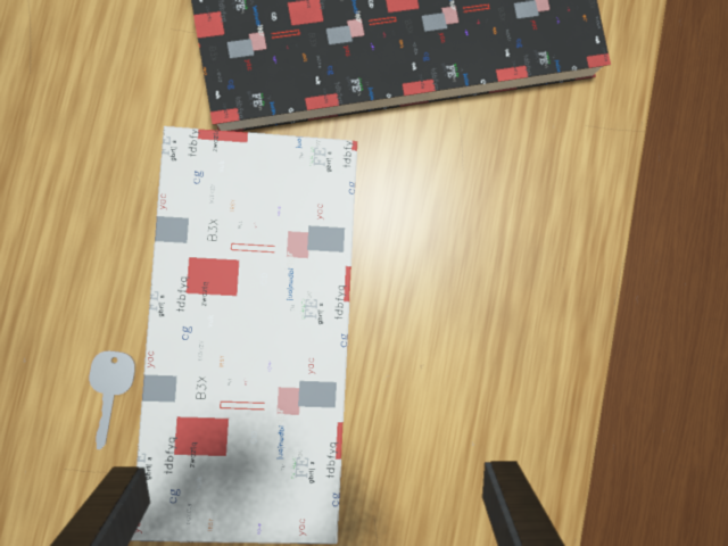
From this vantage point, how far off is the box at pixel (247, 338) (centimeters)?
Somewhere near 26.0 cm.
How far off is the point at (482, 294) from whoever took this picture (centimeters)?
The point at (482, 294) sits about 31.9 cm away.
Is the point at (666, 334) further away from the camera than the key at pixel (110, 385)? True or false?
true
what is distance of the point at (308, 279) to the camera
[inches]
Approximately 10.4 in.
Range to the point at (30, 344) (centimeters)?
About 29.6 cm.
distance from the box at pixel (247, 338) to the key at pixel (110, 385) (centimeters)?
Approximately 10.0 cm.
